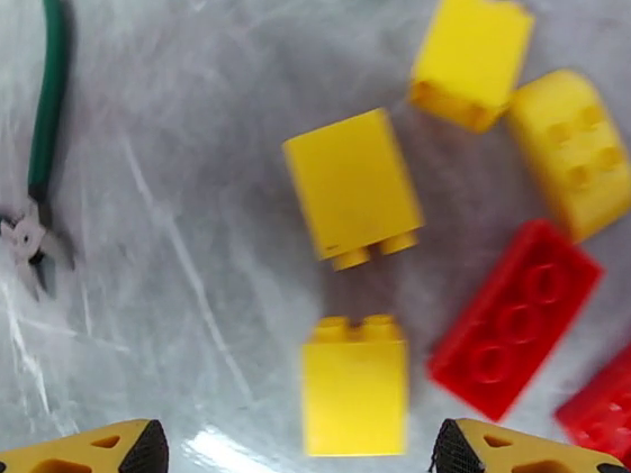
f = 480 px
Horizontally speaking, is the yellow plain-faced block at (474, 51) between the yellow lego at (354, 366) and the left edge of the image?
no
Discarding the one that sits higher in the picture, which of the yellow lego at (354, 366) or the yellow plain-faced block at (474, 51) is kept?
the yellow lego
If this photo were rotated 90 degrees counterclockwise, would the yellow plain-faced block at (474, 51) end up nearer the bottom or top?
top
